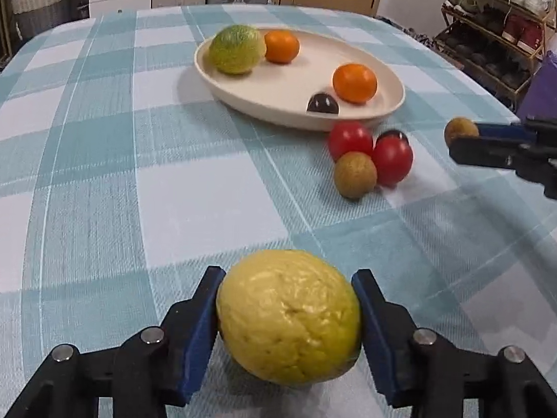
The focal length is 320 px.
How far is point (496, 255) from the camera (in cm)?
20.9
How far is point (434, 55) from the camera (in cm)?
56.1
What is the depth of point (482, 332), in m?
0.162
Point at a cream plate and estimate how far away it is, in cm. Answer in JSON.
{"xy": [275, 93], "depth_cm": 30.8}
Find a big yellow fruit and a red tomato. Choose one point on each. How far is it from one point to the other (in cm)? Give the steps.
Big yellow fruit: at (287, 310), depth ≈ 8.3 cm
Red tomato: at (349, 136), depth ≈ 22.6 cm
Offset across the image ≈ 8.7 cm
Depth offset = 22.6 − 8.3 = 14.3 cm
Distance = √(offset across the image² + depth offset²) = √(8.7² + 14.3²) = 16.7 cm
